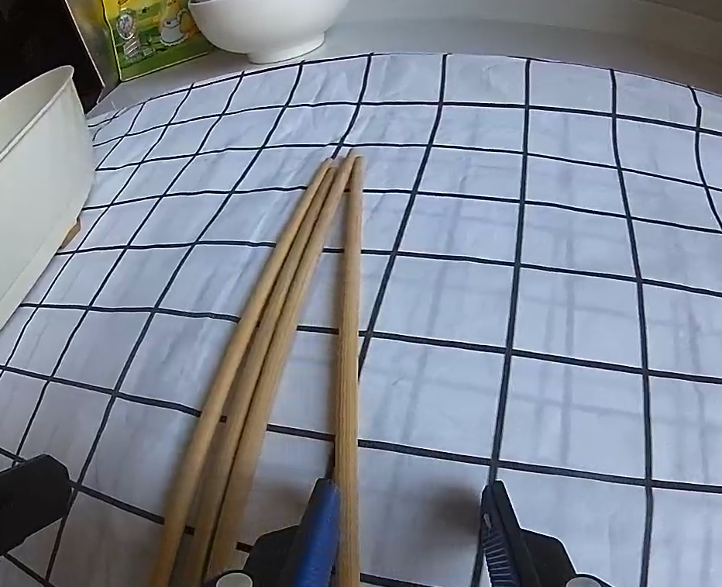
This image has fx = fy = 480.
The spot at pixel x=617, y=5 vs the spot at pixel x=517, y=458, which is nearer the lens?
A: the spot at pixel x=517, y=458
B: the spot at pixel x=617, y=5
Answer:
A: the spot at pixel x=517, y=458
Camera distance of the spot at pixel x=419, y=162?
A: 103.7cm
B: 22.3cm
C: 48.1cm
D: 10.3cm
Answer:
B: 22.3cm
How far do you reckon the spot at pixel x=120, y=473 is from the spot at pixel x=419, y=162?
A: 36.0cm
B: 4.8cm
C: 9.4cm
D: 18.4cm
Answer:
D: 18.4cm
Tell me how far it is between the spot at pixel x=517, y=458 and the spot at pixel x=668, y=167.
A: 26.5cm
B: 11.6cm
C: 17.5cm
D: 40.0cm
Answer:
C: 17.5cm
Please verify whether the lens is less than 9.6cm from the spot at pixel x=120, y=473.
A: No
B: Yes
Answer:
A: No
